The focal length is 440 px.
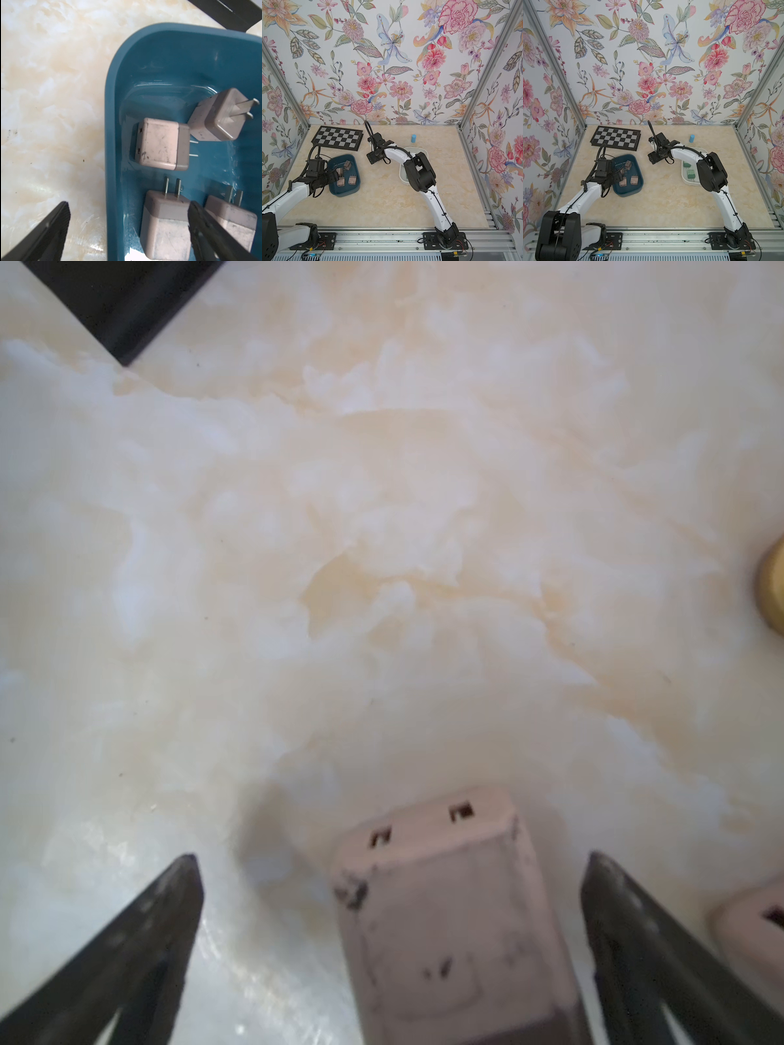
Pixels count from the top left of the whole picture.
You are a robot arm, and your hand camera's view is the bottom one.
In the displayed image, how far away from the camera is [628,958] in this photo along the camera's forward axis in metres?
0.083

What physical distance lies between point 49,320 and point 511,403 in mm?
127

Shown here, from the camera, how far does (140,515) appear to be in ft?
0.376

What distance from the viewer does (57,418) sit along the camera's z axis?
11.7 cm

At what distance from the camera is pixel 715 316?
0.364ft

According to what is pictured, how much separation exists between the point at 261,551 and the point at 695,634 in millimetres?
109

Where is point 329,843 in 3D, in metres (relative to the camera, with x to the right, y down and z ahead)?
(-0.015, 0.043, 0.108)

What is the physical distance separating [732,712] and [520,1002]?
0.261ft

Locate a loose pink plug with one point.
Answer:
(447, 925)

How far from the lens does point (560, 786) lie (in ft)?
0.349

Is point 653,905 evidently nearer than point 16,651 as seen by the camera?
Yes

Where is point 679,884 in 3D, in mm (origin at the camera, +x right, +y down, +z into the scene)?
(68, 51, 104)

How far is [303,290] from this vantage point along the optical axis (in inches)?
4.56

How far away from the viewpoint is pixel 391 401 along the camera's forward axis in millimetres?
113

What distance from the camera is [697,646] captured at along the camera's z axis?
0.350 feet

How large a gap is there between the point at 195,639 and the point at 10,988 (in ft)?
0.299
